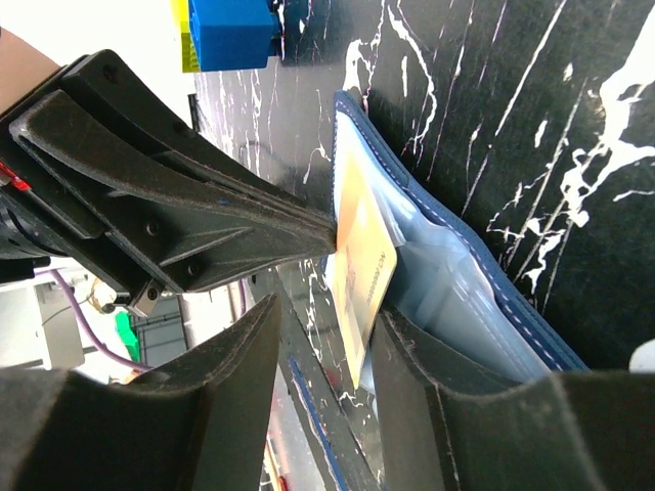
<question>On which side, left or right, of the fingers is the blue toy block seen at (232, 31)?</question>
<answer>left</answer>
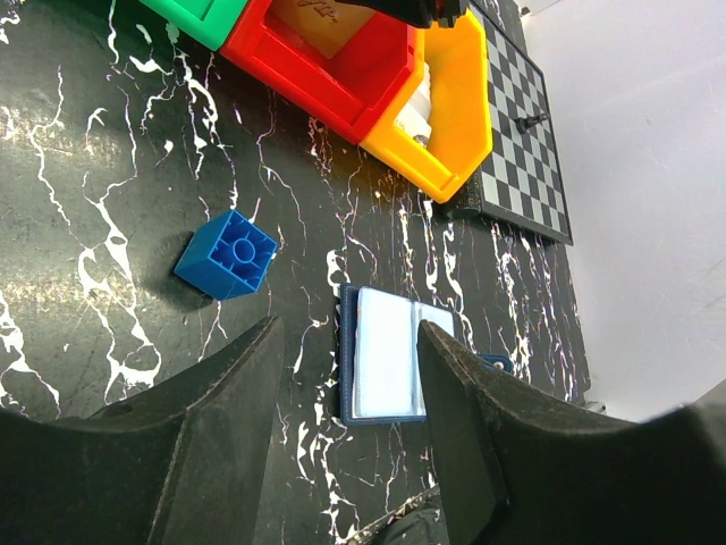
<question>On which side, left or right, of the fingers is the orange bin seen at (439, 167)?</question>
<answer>right</answer>
